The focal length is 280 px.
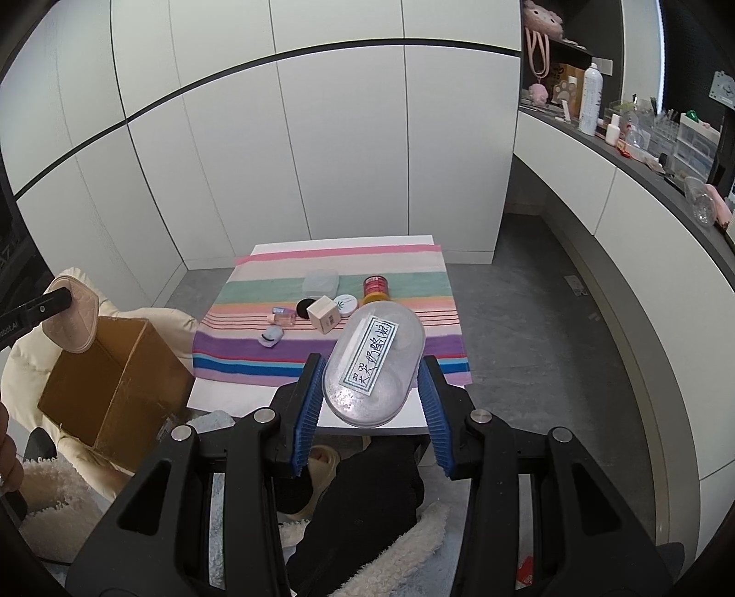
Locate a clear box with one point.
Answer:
(320,283)

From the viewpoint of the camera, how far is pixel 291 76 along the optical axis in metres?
0.794

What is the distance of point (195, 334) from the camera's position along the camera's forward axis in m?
0.559

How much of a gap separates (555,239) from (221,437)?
1.909 metres

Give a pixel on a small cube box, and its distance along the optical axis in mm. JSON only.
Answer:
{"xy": [324, 315], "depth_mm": 546}

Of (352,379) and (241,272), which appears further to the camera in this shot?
(241,272)

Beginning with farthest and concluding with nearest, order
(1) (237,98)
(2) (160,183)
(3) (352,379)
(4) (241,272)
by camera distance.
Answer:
(2) (160,183) → (1) (237,98) → (4) (241,272) → (3) (352,379)

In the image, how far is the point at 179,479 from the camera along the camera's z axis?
44 mm

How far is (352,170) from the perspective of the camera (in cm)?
107.5

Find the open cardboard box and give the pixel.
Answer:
(115, 381)

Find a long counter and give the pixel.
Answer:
[597,144]

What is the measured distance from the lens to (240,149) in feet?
3.311

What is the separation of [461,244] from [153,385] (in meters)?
1.300

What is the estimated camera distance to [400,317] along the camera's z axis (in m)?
0.129

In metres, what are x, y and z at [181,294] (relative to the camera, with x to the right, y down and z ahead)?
(-1.079, 0.022, 1.378)

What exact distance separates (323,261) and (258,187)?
2.183 ft

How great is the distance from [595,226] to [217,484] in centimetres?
85.4

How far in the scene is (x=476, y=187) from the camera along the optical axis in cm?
107.9

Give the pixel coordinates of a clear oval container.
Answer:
(372,372)

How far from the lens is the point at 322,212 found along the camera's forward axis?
122.8cm

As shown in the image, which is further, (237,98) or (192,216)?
(192,216)

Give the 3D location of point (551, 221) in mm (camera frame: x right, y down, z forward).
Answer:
(1216, -461, 1561)

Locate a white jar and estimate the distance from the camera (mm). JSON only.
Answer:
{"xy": [346, 304], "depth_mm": 607}
